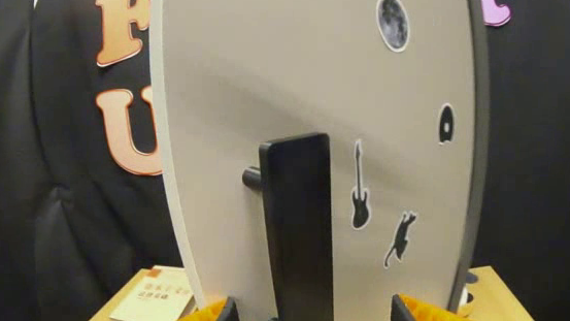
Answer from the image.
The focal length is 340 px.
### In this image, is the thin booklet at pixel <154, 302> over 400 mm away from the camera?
yes

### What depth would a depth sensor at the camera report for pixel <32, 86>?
around 866 mm

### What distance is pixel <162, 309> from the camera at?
around 608 mm

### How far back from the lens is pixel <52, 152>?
around 903 mm

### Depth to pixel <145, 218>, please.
around 948 mm

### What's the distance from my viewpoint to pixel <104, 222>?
around 974 mm

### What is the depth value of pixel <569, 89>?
around 702 mm

